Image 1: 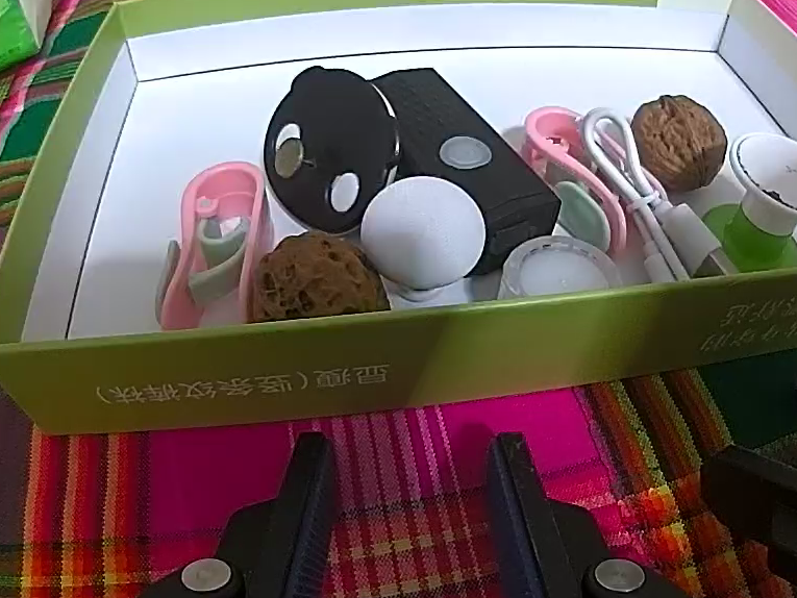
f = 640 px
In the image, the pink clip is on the left.
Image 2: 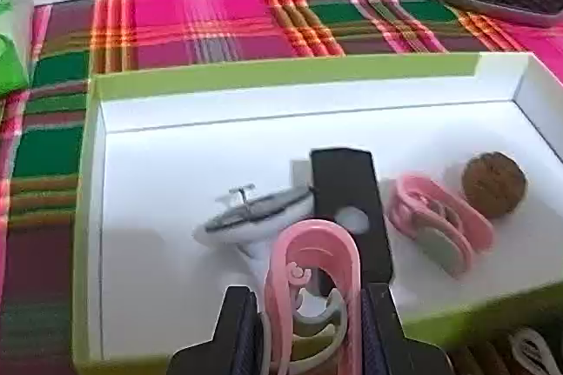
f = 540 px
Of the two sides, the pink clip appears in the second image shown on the right.
